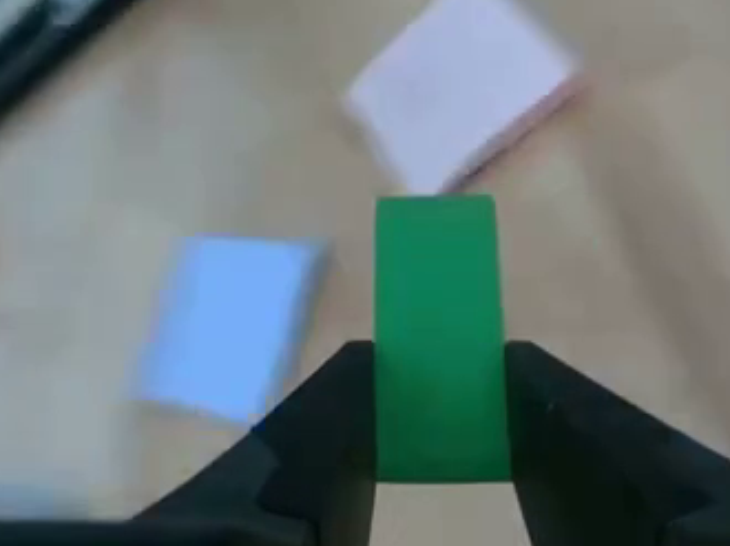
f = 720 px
Q: I'm about to grab the green eraser. How wide is it (cm)? Tell me briefly.
A: roughly 1.9 centimetres
Q: The green eraser — how long is it (cm)? Tell me briefly.
A: Maybe 4.4 centimetres.
Q: Let me know the depth of the green eraser. (Unit: cm) Tell me briefly.
A: 10.3 centimetres.
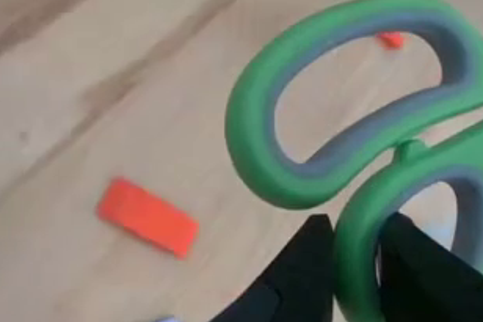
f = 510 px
Q: I'm about to grab the orange-red eraser at (130, 208). How wide is it (cm)? Tell me briefly.
A: roughly 2.0 centimetres
Q: The orange-red eraser at (130, 208) — how long is it (cm)? Tell me briefly.
A: Maybe 5.1 centimetres.
Q: Let me know the depth of the green scissors. (Unit: cm) Tell me briefly.
A: 11.8 centimetres.
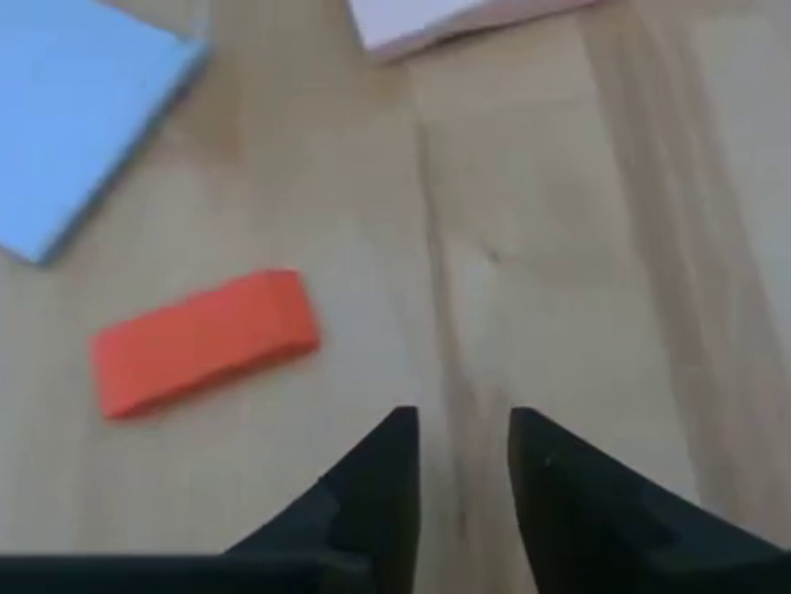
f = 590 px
Q: Let me know the depth of the blue notepad. (Unit: cm) Tell me briefly.
A: 16.3 centimetres.
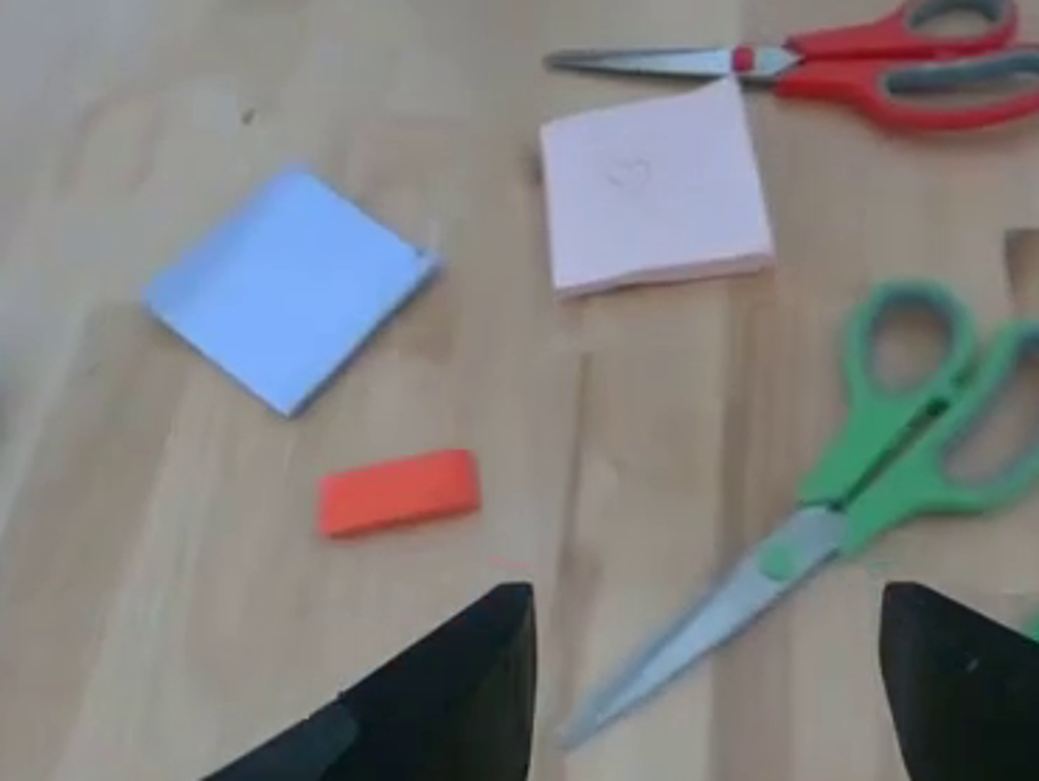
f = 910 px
Q: Let me know the depth of the red scissors. (Unit: cm) Tell me briefly.
A: 33.4 centimetres.
